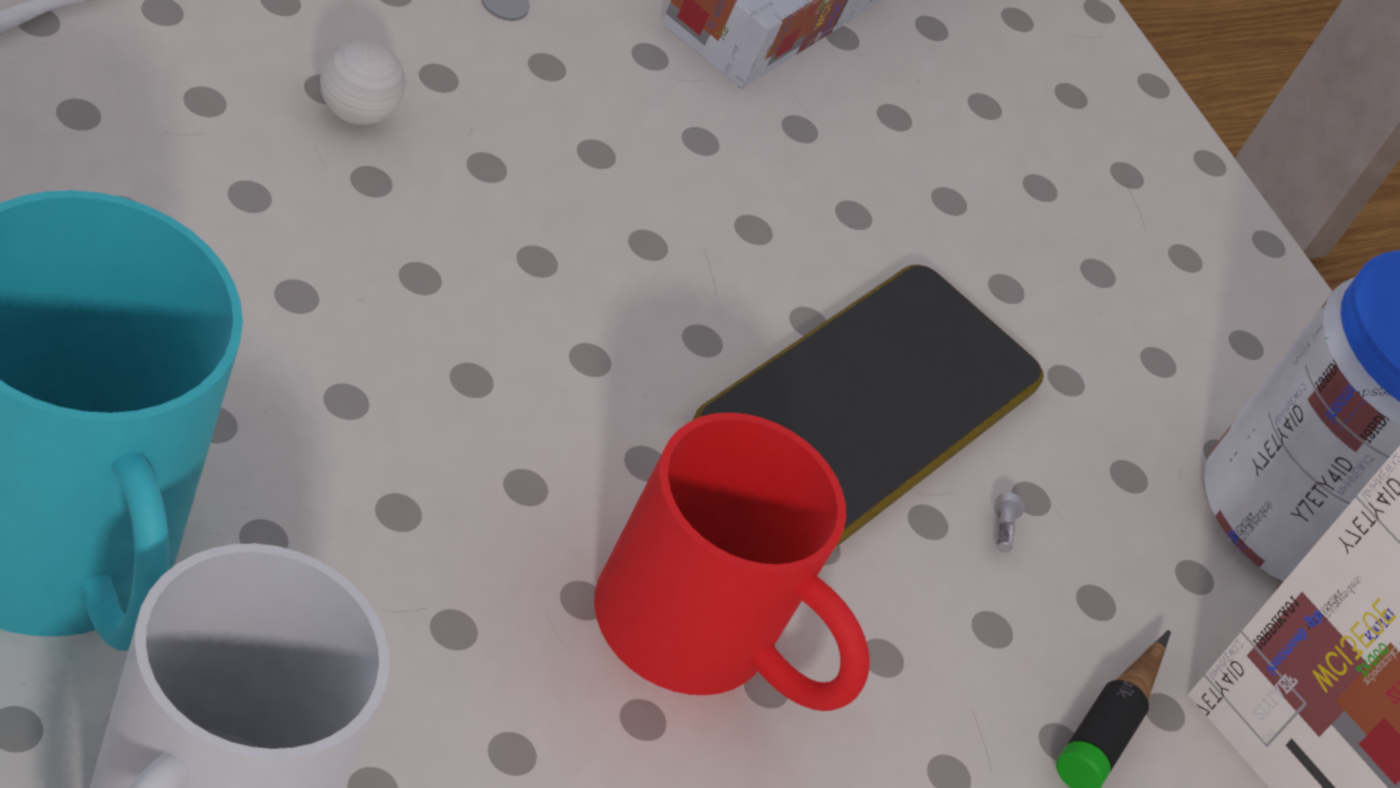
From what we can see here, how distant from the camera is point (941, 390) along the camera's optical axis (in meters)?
1.00

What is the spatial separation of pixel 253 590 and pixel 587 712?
0.15 metres

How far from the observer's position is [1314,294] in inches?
44.57

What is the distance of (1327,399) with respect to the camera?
3.107ft

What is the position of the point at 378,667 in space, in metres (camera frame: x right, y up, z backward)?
(-0.092, -0.078, -0.719)

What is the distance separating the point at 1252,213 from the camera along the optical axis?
115.5 centimetres

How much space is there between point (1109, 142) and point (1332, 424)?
24.7 centimetres

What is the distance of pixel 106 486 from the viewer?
0.75 m

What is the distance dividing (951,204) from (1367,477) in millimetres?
230

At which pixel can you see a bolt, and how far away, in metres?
[1007, 515], 0.970 metres

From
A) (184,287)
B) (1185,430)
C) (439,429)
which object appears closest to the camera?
(184,287)

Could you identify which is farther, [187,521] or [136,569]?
[187,521]

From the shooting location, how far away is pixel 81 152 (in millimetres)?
945

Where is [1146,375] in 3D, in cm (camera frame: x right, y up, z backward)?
(18.9, 0.8, -106.0)

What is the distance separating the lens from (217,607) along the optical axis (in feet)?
2.45

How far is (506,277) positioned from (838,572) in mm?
174

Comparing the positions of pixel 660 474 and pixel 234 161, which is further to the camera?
pixel 234 161

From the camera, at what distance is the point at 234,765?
0.69m
